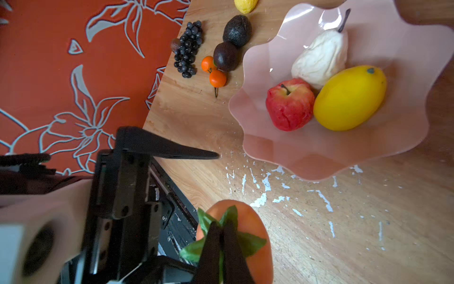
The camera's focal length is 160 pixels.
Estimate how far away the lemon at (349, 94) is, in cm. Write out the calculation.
Actual size ≈ 6.1 cm
Edge pixels: (335, 74), (366, 120)
Size in the image = √((366 − 335)² + (120 − 74)²) = 55 px
Depth = focal length × actual size / size in the image = 160 × 6.1 / 55 = 17.7 cm
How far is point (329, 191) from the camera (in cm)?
23.7
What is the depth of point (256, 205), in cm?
30.0
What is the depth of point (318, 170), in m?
0.20
